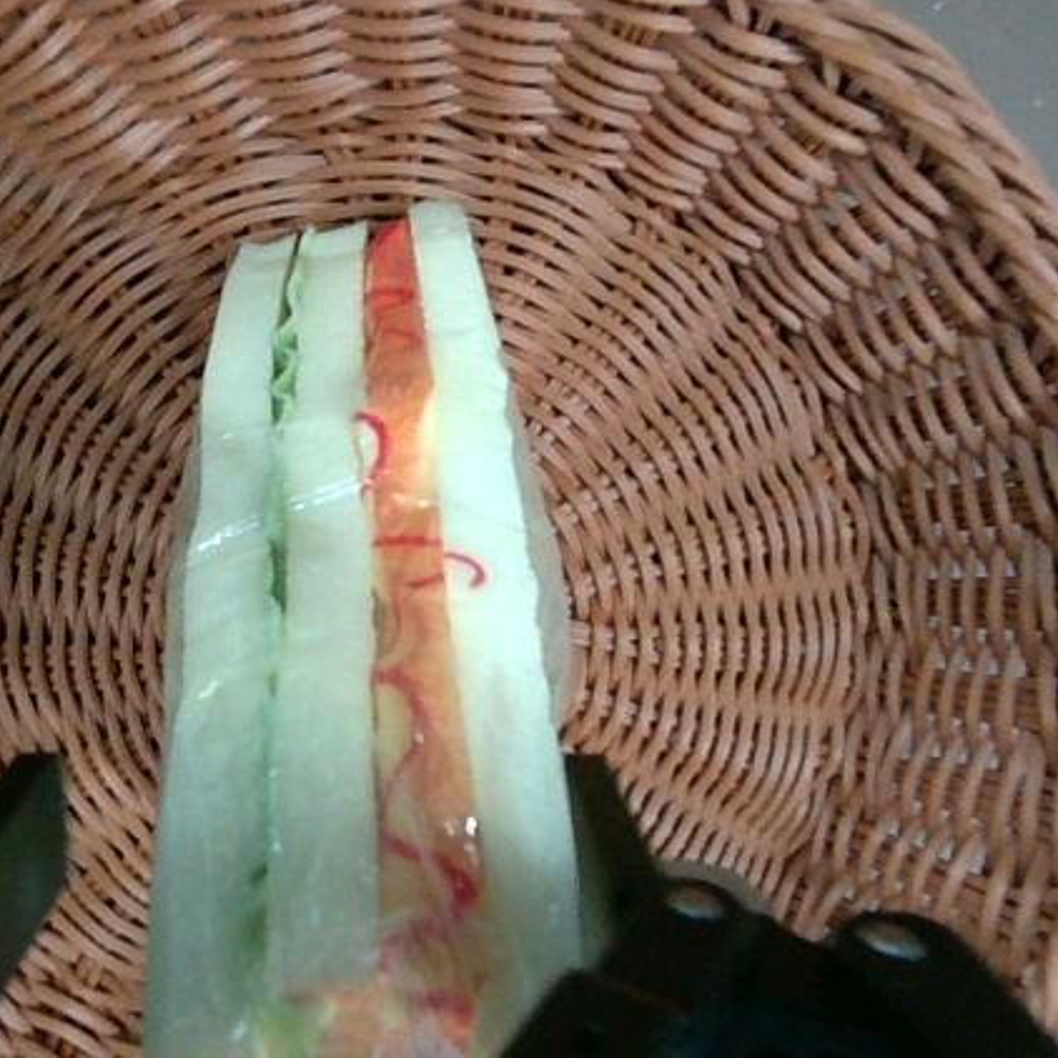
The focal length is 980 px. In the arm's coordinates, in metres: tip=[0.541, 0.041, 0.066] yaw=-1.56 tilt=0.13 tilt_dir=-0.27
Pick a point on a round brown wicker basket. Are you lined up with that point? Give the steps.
Round brown wicker basket: at (831, 369)
Where the gripper would land: (318, 780)
Error right in the picture: about 0.110 m
Error up in the picture: about 0.071 m
Picture right, in the arm's axes = (cos(yaw), sin(yaw)) = (cos(-1.56), sin(-1.56)) = (0.011, -1.000)
Picture up, in the arm's axes = (-sin(yaw), cos(yaw)) = (1.000, 0.011)
Move = error right * picture right + error up * picture up = 0.110 * (0.011, -1.000) + 0.071 * (1.000, 0.011) = (0.072, -0.109) m
Target = tip + move = (0.541, 0.041) + (0.072, -0.109) = (0.613, -0.068) m
Distance to move = sqrt(0.072^2 + (-0.109)^2) = 0.131 m
Lined up (within 0.02 m)? 0.131 >= 0.02, so no
